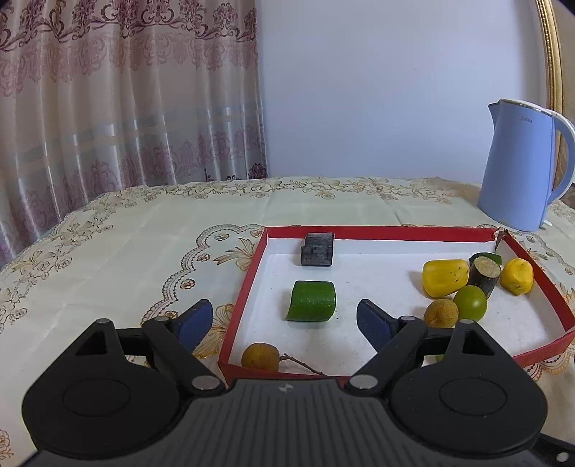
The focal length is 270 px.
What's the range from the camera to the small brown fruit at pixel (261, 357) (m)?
0.166
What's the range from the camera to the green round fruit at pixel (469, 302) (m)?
0.186
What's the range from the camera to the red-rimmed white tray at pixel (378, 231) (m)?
0.302
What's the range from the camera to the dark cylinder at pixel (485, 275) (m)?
0.208
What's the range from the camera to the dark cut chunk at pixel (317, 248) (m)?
0.276
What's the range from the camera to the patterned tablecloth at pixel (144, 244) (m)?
0.355
